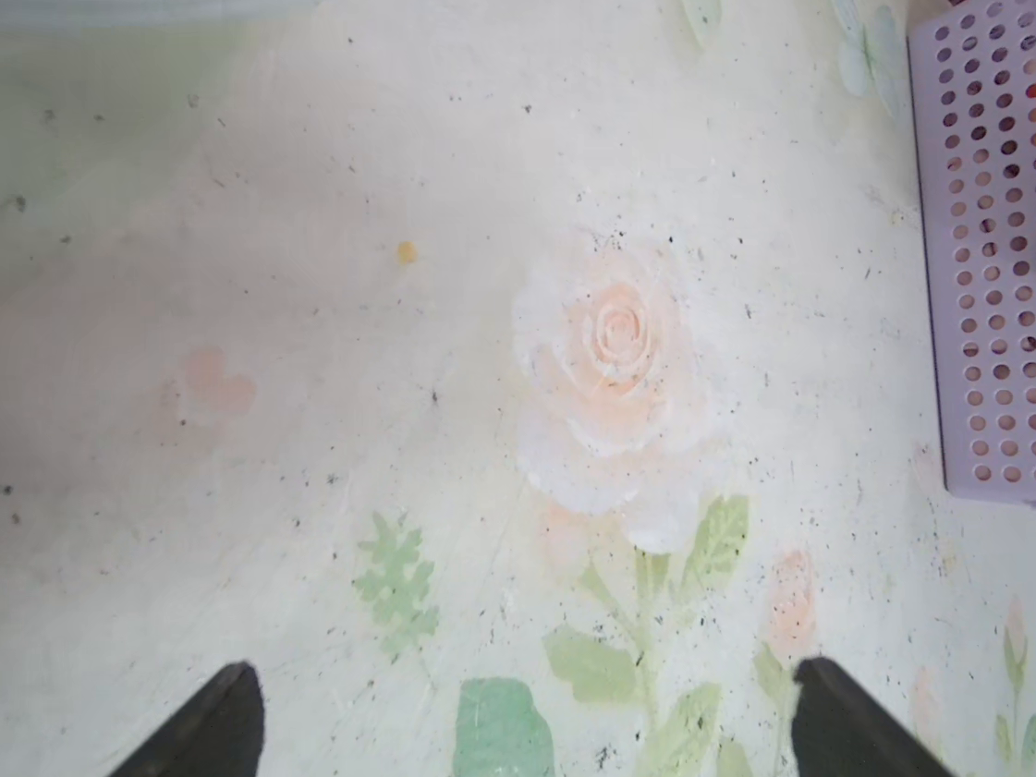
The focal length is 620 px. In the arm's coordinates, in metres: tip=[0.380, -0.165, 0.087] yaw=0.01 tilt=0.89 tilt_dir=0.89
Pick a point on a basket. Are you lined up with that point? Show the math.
Basket: pixel (1013, 338)
Going straight down, the gripper lands at: (334, 617)
Gap right in the image ≈ 0.404 m
Gap up in the image ≈ 0.104 m
Image right, in the arm's axes = (cos(yaw), sin(yaw)) = (cos(0.01), sin(0.01)) = (1.000, 0.010)
Image up, in the arm's axes = (-sin(yaw), cos(yaw)) = (-0.010, 1.000)
Move = gap right × image right + gap up × image up = 0.404 × (1.000, 0.010) + 0.104 × (-0.010, 1.000) = (0.403, 0.108) m
Goal = tip + move = (0.380, -0.165) + (0.403, 0.108) = (0.783, -0.057) m
Length of the move = √(0.403² + 0.108²) = 0.417 m
Lined up (within 0.02 m)? 0.417 ≥ 0.02, so no
